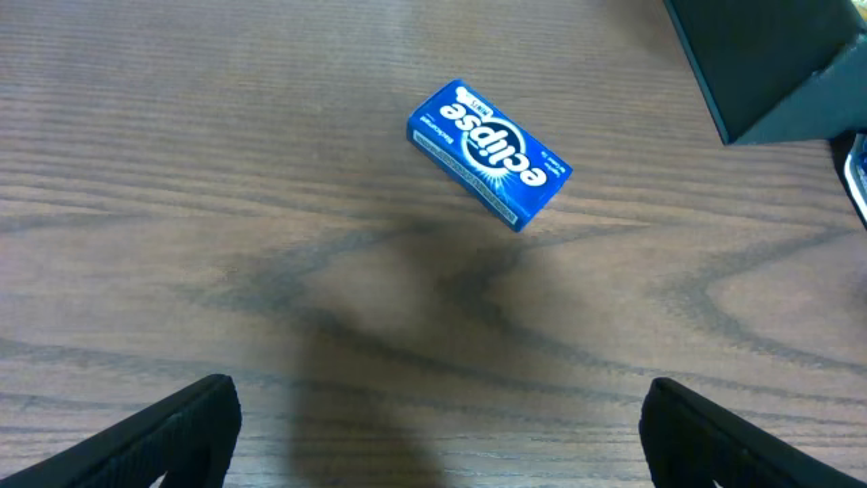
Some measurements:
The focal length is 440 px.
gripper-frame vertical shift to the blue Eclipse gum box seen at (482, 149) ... 2 centimeters up
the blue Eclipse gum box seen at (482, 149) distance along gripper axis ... 14 centimeters
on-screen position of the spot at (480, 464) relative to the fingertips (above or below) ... below
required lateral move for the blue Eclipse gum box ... right
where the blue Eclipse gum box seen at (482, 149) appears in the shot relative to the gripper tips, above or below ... above
